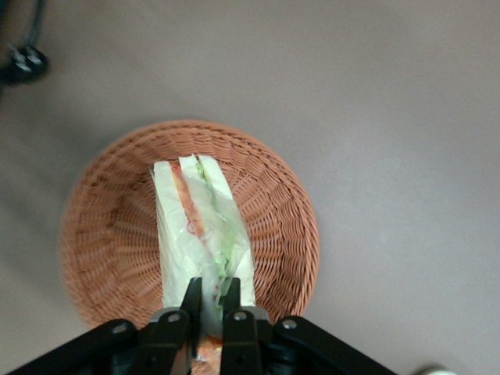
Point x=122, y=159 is 4.9 cm above the table.
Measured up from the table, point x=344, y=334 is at 0.0 cm.
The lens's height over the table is 38.6 cm.
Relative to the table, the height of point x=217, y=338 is 26.4 cm.
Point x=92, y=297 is 4.6 cm above the table.
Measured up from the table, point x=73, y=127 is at 0.0 cm.
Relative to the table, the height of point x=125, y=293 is 1.8 cm.
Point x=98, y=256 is 2.9 cm above the table.
